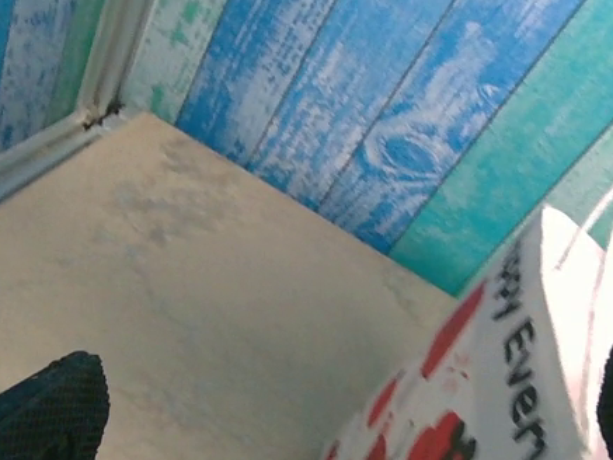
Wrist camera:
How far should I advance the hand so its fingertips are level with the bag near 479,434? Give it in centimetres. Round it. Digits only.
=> 7
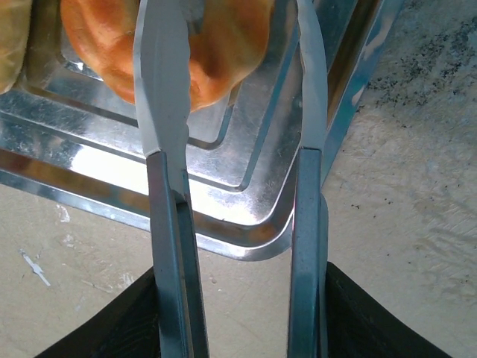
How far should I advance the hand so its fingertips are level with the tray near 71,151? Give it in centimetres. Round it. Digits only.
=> 11
